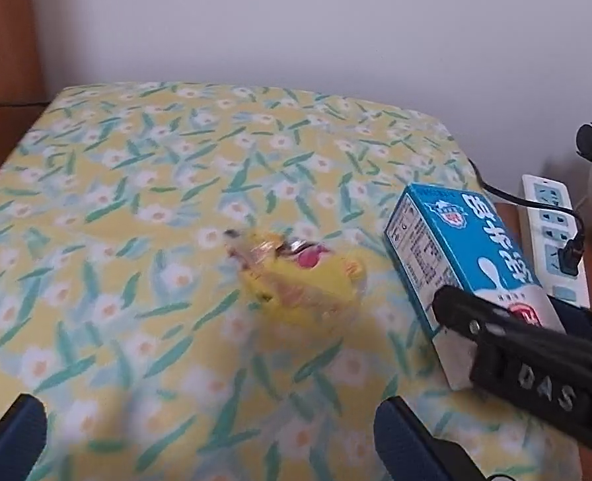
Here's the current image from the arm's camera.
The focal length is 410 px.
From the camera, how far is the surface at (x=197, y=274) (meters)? That's 0.206 meters.
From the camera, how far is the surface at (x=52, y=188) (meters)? That's 0.228 meters.
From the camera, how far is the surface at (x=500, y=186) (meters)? That's 0.524 meters.
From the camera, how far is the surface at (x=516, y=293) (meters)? That's 0.182 meters.
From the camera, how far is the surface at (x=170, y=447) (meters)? That's 0.142 meters.
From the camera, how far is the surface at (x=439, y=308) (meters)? That's 0.182 meters.
